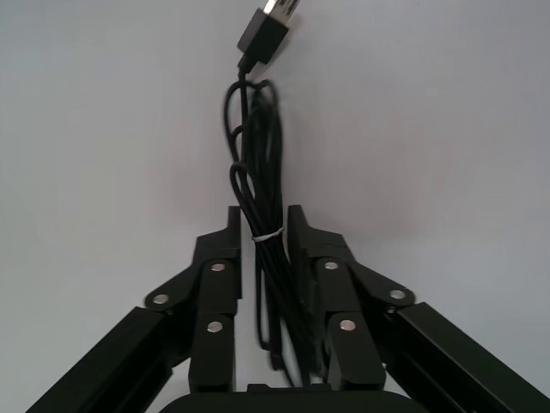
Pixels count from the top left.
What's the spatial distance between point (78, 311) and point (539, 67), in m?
They're about 0.256 m apart.
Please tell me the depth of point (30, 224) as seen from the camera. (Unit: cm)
Maybe 21.5 cm.
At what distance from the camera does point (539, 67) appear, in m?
Around 0.157 m.
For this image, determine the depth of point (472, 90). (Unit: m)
Maybe 0.163 m.
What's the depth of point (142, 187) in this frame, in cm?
Depth: 19.7 cm.
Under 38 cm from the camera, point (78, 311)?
yep
